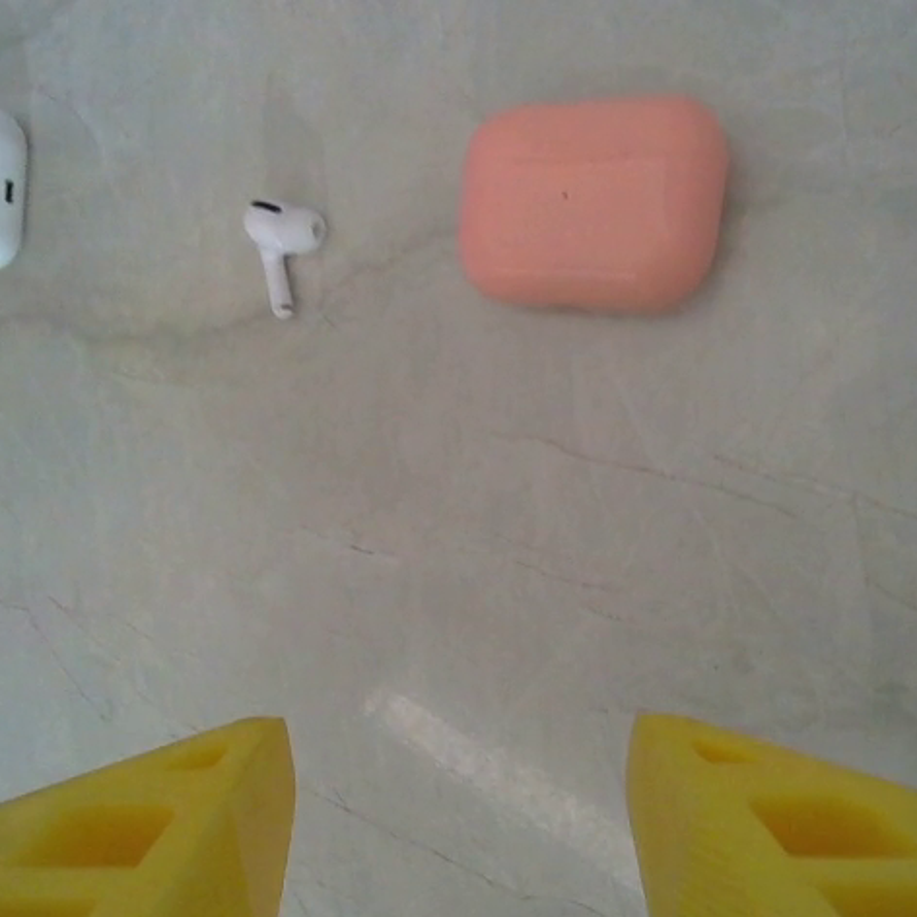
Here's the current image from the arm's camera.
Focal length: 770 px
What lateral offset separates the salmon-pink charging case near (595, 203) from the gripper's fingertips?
Right 1.2 in.

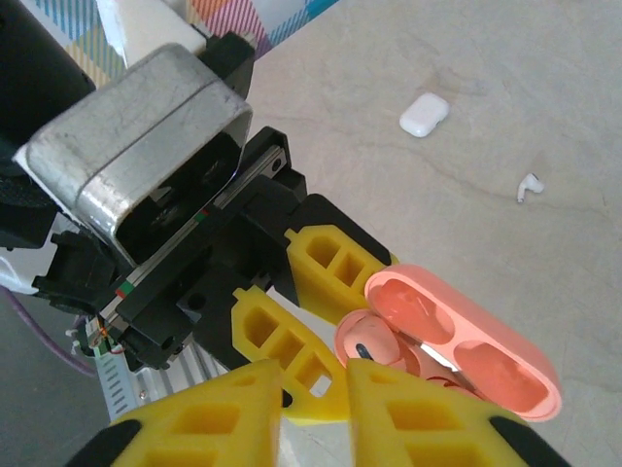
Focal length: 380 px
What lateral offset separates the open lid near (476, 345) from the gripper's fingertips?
Right 1.9 in.

